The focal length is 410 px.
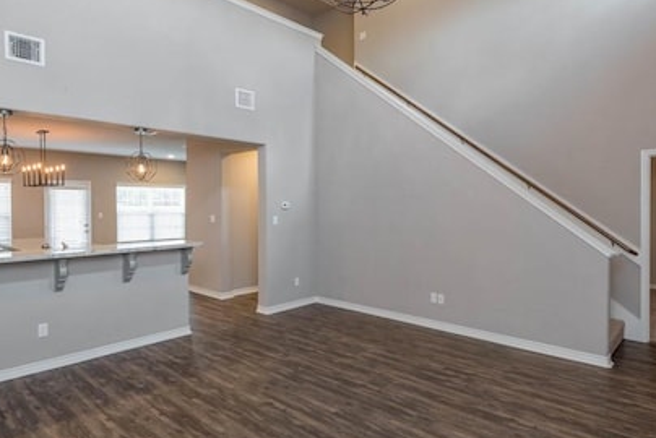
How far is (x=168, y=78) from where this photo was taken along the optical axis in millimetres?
4602

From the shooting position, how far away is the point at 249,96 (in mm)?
5567

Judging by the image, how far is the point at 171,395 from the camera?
340 centimetres

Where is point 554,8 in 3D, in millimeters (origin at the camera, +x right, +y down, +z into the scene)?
(3087, -2889, 5655)

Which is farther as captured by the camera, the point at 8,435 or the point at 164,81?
the point at 164,81

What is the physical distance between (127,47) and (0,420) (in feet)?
11.7

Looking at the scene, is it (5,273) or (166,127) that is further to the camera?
(166,127)

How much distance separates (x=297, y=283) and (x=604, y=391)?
13.0 ft

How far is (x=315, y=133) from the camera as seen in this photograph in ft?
21.5

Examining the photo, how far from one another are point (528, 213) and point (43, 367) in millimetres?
5161

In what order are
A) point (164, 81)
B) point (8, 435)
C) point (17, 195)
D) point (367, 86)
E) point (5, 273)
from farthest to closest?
point (17, 195), point (367, 86), point (164, 81), point (5, 273), point (8, 435)

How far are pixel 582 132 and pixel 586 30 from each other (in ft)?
4.36

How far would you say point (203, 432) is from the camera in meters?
2.86

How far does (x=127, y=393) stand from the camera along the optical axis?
3.41 meters

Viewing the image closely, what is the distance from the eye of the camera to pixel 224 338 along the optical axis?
483cm

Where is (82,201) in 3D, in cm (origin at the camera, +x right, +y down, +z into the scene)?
(-565, -40, 910)

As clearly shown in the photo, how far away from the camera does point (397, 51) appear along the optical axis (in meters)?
7.51

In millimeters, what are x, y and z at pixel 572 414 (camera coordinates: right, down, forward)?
(1842, 1479, 3218)

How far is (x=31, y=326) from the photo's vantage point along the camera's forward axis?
3.75m

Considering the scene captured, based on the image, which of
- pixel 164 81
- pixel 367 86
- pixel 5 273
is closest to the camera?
pixel 5 273

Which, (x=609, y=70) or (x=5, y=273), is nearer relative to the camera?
(x=5, y=273)

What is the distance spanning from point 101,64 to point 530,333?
5361 millimetres

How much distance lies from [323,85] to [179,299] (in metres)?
3.90
